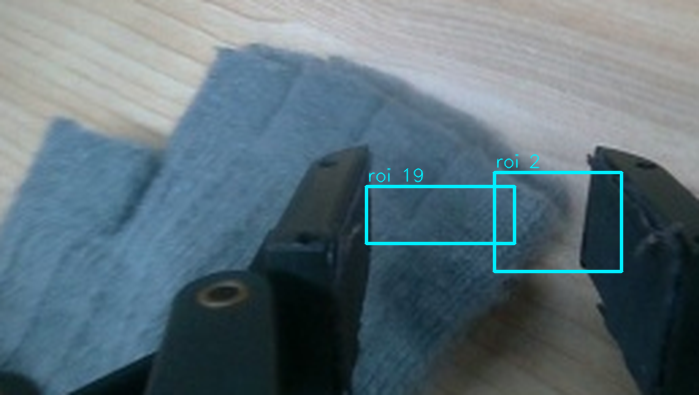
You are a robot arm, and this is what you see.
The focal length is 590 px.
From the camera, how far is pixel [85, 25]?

197 millimetres

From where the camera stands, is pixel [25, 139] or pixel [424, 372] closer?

Pixel [424, 372]

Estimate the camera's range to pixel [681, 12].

135 millimetres

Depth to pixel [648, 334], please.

73 millimetres

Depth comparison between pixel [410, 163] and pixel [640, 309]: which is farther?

Pixel [410, 163]

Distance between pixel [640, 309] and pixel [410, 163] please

63 millimetres

